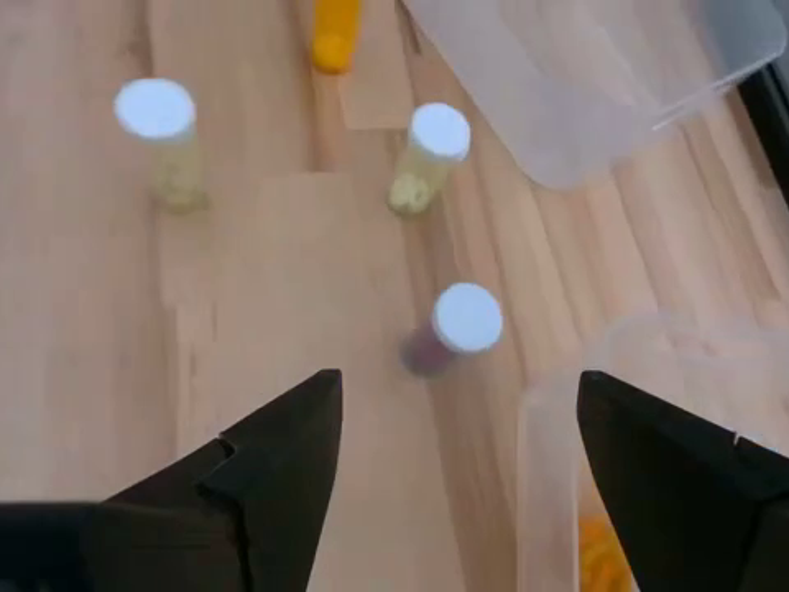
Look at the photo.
Query: Interpolating halfway from the orange bottle located at <331, 43> toward the white cap located at <466, 314>, is the new point to the right or left of where you started?
Result: right
Query: Scanning the photo from left to right, which object comes up first: the orange bottle located at <331, 43> or the slim bottle located at <152, 104>?
Result: the slim bottle
Query: With x increasing toward the image's left edge, which of the white cap located at <466, 314> or the slim bottle located at <152, 104> has the smaller x?
Result: the white cap
Query: With y growing downward, would a filter keeping objects whose y is smaller than the y of the white cap located at <466, 314> keep the orange bottle located at <331, 43>?
Result: yes
Query: Turn the image a quarter turn counterclockwise. Which of the slim bottle located at <152, 104> or the white cap located at <466, 314> would then be further left?
Result: the slim bottle
